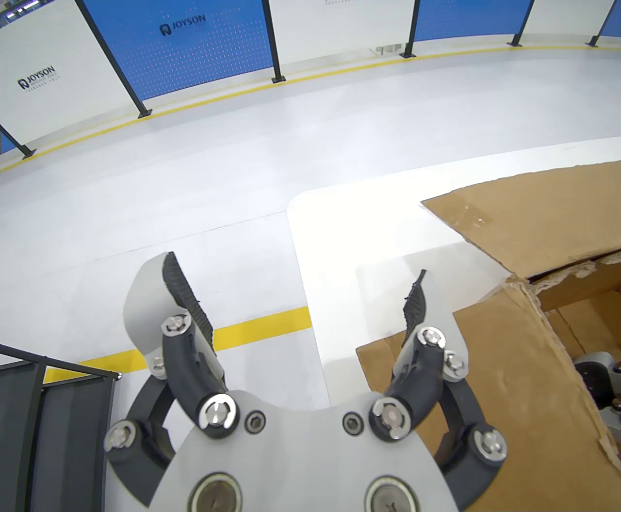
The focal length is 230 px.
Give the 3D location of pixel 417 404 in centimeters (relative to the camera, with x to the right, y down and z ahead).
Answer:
(3.8, 4.7, 7.3)

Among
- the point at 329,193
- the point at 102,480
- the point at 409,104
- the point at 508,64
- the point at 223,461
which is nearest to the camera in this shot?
the point at 223,461

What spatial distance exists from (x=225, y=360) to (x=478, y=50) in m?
3.72

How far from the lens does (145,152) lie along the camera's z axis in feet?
6.06

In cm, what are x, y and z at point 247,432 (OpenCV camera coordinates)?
(-1.5, 5.0, 6.6)

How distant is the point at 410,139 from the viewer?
1.55m

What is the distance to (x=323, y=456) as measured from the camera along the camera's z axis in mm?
61

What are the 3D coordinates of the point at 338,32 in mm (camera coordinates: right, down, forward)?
(354, -2112, 2044)

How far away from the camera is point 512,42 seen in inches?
89.85

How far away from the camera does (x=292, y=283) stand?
1.08 m

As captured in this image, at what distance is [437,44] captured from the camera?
2229mm

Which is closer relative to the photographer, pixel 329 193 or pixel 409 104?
pixel 329 193

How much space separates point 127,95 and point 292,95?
160.8cm

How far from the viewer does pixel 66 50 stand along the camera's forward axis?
1.70 m

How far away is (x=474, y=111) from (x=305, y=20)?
1.63 metres

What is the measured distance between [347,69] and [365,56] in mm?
251

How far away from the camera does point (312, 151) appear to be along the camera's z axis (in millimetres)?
1592

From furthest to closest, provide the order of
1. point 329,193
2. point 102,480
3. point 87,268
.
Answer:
1. point 87,268
2. point 102,480
3. point 329,193

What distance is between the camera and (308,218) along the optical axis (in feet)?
1.31

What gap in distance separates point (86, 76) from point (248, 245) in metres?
2.41

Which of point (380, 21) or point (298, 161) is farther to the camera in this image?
point (380, 21)

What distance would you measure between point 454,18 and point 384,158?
82.12 inches

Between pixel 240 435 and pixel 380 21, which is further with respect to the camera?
pixel 380 21
